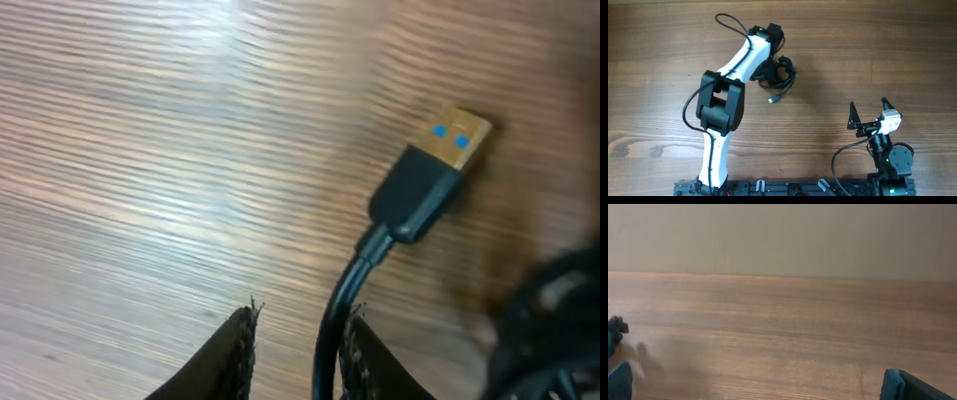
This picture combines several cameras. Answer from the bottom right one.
- d(point (x=918, y=267), point (x=758, y=274)) (inches): 14.0
- distant one of point (x=918, y=267), point (x=723, y=384): point (x=918, y=267)
- farther item, point (x=836, y=332) vs point (x=672, y=384): point (x=836, y=332)
